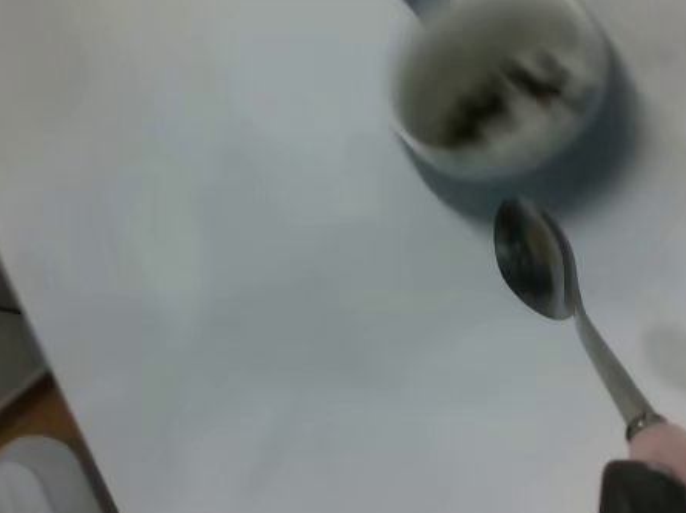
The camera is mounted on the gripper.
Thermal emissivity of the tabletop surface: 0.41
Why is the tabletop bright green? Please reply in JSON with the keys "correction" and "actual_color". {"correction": "The tabletop isn't bright green.", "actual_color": "white"}
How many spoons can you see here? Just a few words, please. Just one spoon.
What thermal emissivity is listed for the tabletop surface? The tabletop surface has a listed thermal emissivity of 0.41.
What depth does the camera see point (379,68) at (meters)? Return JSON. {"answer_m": 0.468}
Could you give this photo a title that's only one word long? Tabletop
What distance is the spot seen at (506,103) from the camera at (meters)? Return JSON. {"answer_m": 0.358}
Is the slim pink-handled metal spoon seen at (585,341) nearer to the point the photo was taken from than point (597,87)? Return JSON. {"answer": false}
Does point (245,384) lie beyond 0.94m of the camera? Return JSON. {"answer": false}
